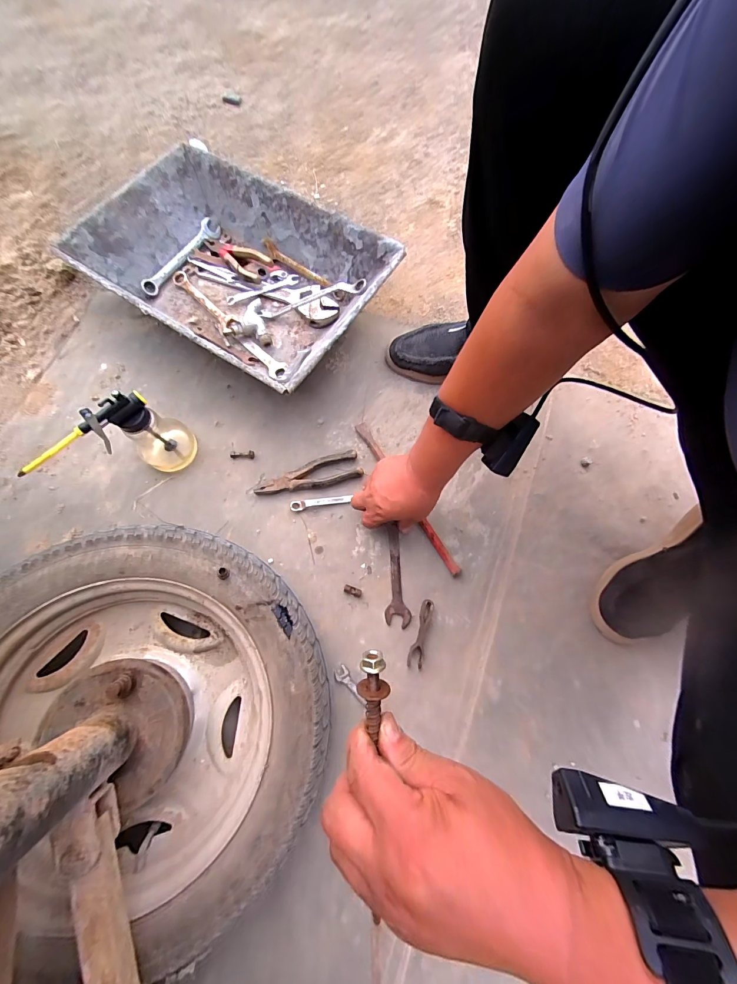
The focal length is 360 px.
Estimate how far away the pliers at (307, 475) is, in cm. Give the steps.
Edges: (252, 490), (356, 460)
True span across the line of sight ≈ 17.0 cm
Apparent span = √((356 − 252)² + (490 − 460)²) = 108 px
Depth = focal length × true span ÷ apparent span = 360 × 17.0 ÷ 108 = 56.7 cm
